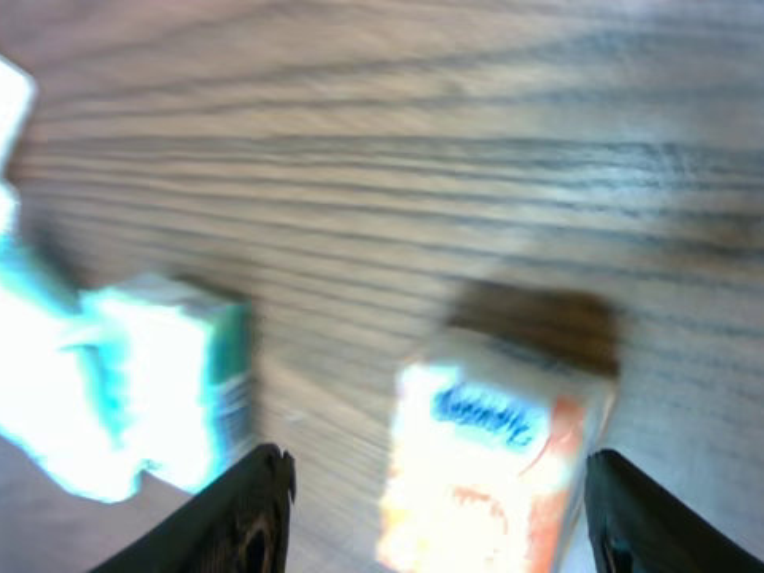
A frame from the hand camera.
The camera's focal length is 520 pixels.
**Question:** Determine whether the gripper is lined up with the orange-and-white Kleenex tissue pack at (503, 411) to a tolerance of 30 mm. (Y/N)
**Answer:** Y

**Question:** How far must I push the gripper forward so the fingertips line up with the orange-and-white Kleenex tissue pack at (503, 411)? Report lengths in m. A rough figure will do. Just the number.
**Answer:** 0.03

